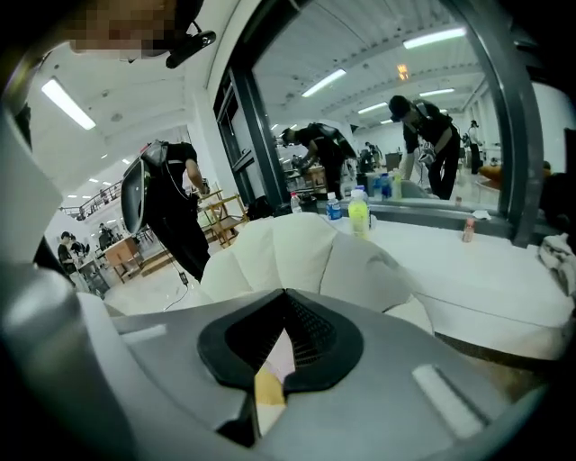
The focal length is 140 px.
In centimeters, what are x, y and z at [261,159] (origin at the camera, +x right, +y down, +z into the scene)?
(-25.6, -66.9, 123.8)

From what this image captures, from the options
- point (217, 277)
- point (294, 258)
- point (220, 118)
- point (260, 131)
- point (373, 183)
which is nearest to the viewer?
point (294, 258)

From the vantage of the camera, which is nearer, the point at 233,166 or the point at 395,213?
the point at 395,213

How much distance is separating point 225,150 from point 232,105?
2.290ft

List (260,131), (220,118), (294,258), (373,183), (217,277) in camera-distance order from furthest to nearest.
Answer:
(220,118), (260,131), (373,183), (217,277), (294,258)

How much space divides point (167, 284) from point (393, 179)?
2710mm

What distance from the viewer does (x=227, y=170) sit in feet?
6.27

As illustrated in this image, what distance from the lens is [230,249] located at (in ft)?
1.99

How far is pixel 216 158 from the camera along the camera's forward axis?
70.03 inches

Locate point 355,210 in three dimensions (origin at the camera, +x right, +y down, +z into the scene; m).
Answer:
(0.233, -0.062, 0.441)

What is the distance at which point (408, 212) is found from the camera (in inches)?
19.83

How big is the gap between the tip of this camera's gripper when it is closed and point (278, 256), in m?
0.37

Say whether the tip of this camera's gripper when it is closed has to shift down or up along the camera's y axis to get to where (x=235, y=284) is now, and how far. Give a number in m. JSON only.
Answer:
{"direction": "down", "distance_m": 0.187}

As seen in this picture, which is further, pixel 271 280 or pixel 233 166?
pixel 233 166

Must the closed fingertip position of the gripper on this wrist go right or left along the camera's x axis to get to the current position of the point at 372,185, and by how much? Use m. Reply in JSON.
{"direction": "right", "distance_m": 0.639}

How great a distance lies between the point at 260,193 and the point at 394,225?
1.87 meters

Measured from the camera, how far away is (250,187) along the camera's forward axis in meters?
2.16

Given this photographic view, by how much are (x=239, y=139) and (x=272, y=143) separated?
0.86 metres

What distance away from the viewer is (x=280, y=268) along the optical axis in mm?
468

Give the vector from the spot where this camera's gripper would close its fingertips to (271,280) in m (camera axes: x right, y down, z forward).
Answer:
(-0.054, 0.142, 0.379)

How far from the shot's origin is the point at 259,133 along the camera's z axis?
117.1cm

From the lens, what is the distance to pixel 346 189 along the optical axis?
3.612ft

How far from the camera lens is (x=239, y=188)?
2087mm

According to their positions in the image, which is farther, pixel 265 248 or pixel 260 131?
pixel 260 131

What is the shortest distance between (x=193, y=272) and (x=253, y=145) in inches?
51.61

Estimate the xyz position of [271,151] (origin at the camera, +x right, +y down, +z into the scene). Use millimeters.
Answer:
(-164, -769, 1260)

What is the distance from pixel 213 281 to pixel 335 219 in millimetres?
596
